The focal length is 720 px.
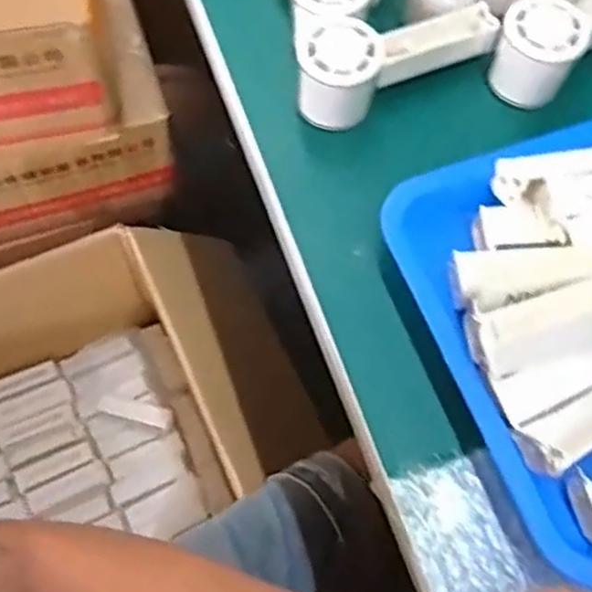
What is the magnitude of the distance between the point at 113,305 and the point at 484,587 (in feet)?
2.347

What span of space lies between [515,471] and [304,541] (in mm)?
314

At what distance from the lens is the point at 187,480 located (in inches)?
37.80

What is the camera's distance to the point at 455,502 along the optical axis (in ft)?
1.368

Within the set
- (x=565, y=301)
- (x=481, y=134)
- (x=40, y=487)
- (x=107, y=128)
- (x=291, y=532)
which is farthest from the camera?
(x=40, y=487)

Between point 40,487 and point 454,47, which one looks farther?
point 40,487

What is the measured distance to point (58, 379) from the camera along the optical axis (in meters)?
1.015

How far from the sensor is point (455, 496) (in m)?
0.418

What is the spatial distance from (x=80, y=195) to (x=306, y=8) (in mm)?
470

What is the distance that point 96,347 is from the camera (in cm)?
104.2

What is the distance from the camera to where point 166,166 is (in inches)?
35.37

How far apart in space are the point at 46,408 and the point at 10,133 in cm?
42.0

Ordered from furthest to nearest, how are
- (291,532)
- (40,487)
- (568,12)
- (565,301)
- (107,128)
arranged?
(40,487) → (107,128) → (291,532) → (568,12) → (565,301)

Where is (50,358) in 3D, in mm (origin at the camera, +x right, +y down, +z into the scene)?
(-348, 88, 1026)

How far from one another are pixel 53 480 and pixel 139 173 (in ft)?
1.398

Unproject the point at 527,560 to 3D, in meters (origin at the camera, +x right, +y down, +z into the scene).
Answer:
(0.128, 0.146, 0.403)

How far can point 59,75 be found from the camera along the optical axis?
0.681 meters

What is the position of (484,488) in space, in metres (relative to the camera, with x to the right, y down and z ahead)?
(0.109, 0.111, 0.420)

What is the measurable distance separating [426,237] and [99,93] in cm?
41.8

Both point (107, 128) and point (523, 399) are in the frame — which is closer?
point (523, 399)

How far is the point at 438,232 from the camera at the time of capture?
1.528 ft

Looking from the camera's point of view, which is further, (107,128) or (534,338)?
(107,128)

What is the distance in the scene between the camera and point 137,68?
0.826m
